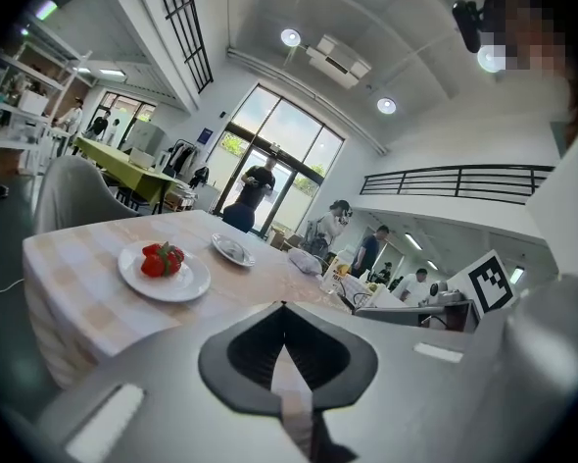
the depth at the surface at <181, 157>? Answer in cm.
298.7 centimetres.
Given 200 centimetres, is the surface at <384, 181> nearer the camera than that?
No.
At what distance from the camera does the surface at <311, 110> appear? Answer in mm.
3972 millimetres.
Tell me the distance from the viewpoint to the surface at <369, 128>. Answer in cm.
415.1 centimetres.
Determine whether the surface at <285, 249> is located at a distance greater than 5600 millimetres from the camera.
No.
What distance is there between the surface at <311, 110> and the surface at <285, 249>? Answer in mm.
4435 millimetres.
